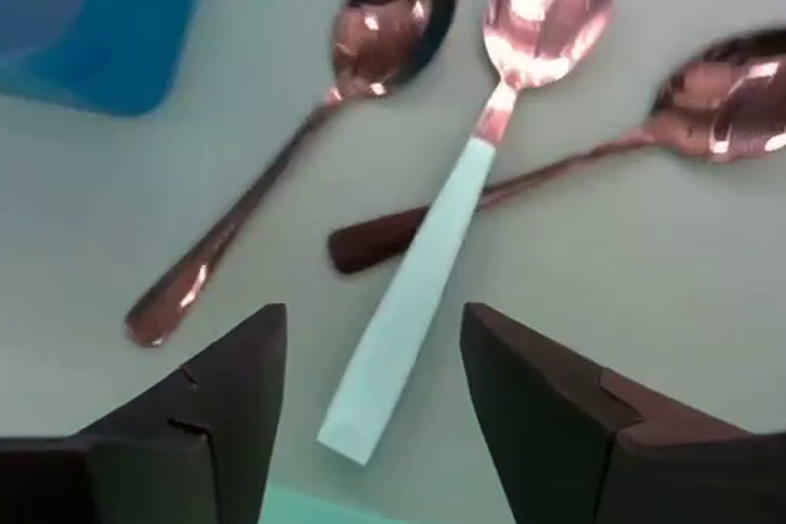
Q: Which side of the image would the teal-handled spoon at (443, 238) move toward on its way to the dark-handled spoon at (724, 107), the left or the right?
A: right
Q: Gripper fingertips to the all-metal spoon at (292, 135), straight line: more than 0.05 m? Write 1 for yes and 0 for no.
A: 1
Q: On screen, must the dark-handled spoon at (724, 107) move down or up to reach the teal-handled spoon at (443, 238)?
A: down
